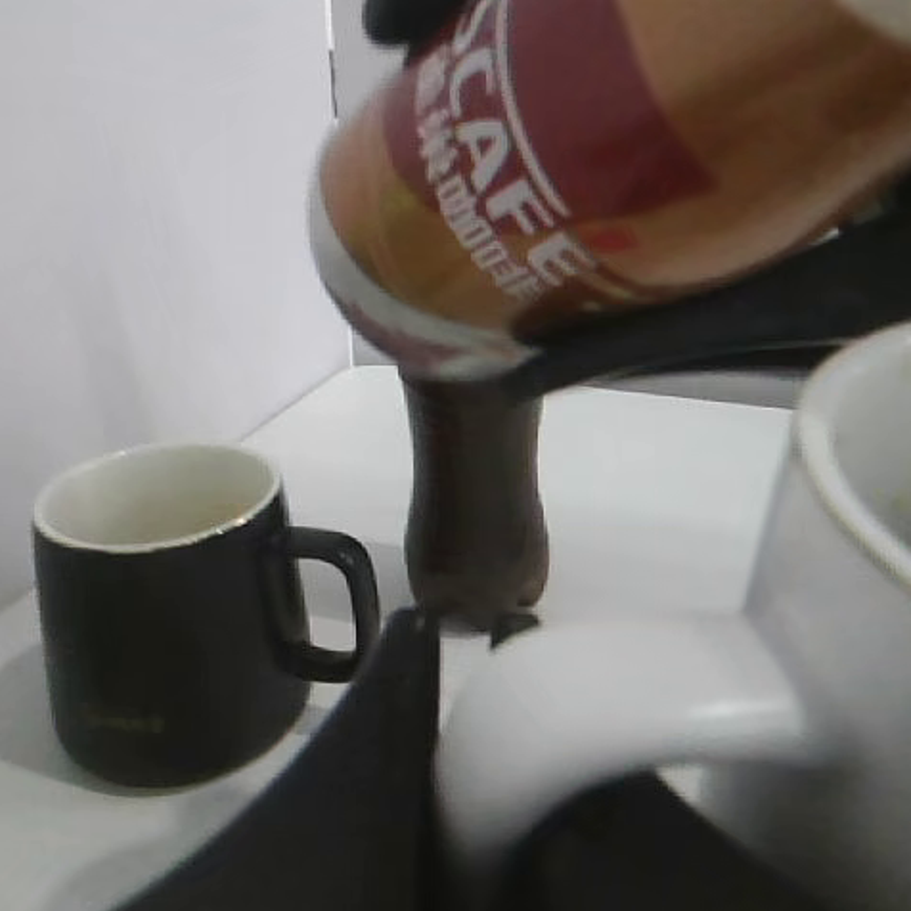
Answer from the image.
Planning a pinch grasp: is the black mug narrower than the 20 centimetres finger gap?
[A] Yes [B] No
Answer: [A] Yes
